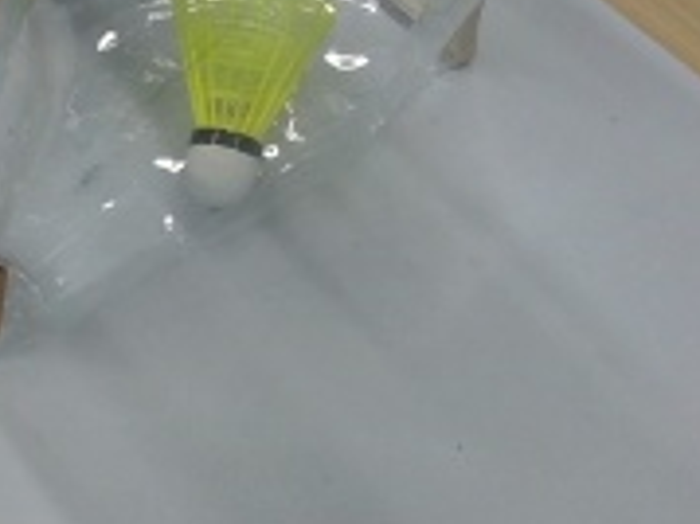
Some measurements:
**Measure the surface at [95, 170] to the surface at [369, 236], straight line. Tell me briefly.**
About 10.4 centimetres.

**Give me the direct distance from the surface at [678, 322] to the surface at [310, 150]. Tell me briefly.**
~14.7 centimetres

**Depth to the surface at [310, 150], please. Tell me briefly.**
About 32.5 centimetres from the camera.

